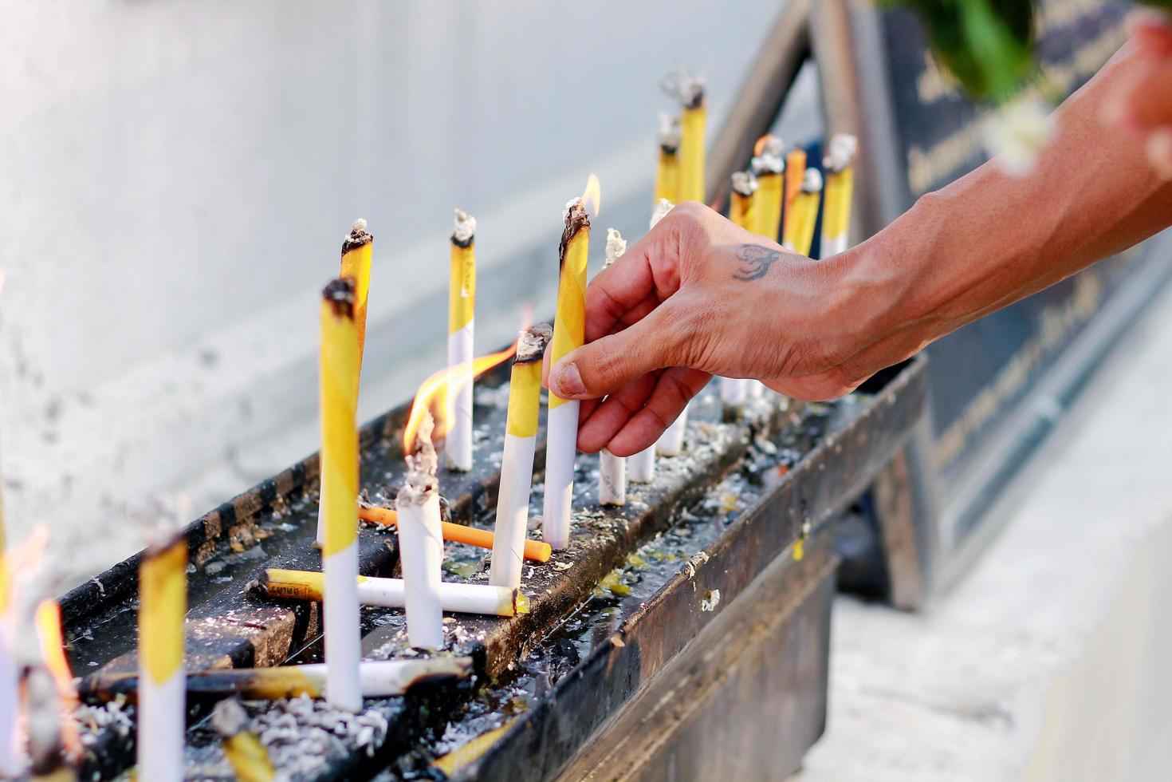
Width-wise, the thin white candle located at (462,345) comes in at 0.01m.
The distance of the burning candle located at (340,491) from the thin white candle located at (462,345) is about 0.21m.
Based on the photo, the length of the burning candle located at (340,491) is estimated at 0.16m.
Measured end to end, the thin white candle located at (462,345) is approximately 0.12m.
